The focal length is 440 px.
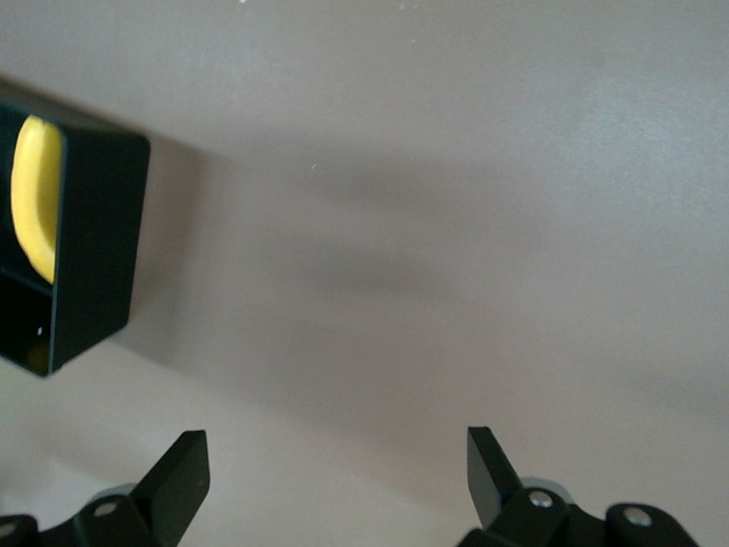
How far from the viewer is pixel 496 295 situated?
1.218 feet

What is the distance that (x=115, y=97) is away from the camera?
42.6cm

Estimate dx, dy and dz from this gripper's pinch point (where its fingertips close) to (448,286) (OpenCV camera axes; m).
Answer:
(0.081, -0.050, 0.218)

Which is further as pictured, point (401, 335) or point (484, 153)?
point (401, 335)

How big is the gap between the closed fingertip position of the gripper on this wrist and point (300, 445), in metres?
0.341

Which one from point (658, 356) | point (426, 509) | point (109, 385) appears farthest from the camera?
point (109, 385)

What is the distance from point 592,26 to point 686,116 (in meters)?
0.089

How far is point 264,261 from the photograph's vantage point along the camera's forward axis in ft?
1.402

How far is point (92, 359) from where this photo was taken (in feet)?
1.754

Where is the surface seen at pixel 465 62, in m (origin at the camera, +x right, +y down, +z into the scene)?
(0.074, -0.161, 0.330)

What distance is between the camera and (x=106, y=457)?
1.892 feet

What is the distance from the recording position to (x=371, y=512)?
0.472 m

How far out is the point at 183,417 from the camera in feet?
1.691

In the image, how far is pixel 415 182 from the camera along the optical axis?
36.6 centimetres

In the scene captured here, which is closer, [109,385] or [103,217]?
[103,217]

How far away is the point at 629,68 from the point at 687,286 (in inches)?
6.47

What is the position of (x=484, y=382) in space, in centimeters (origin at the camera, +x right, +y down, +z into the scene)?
(10.5, 9.6, 39.5)

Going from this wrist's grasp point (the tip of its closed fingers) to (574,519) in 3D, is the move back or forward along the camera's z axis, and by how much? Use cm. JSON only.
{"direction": "back", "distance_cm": 6.3}

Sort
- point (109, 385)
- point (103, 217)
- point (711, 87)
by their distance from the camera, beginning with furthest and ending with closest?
point (109, 385)
point (103, 217)
point (711, 87)

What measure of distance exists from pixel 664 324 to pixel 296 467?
38.4 centimetres

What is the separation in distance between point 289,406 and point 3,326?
1.026 ft

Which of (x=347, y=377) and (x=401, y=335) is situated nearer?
(x=401, y=335)

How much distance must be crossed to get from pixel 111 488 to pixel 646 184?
0.707 meters

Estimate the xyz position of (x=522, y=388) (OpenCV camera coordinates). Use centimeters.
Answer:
(13.6, 9.9, 38.6)

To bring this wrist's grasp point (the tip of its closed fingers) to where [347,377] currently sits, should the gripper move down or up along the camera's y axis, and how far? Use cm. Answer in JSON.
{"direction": "down", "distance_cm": 4.1}

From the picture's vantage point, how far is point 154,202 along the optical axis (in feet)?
1.462

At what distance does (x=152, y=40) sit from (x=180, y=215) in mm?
161
